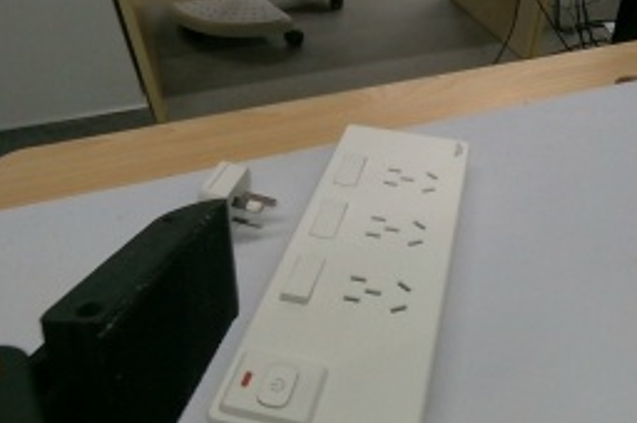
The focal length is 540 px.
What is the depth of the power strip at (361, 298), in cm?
26.5
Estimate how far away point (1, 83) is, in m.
1.21
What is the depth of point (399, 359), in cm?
24.0
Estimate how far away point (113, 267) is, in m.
0.07
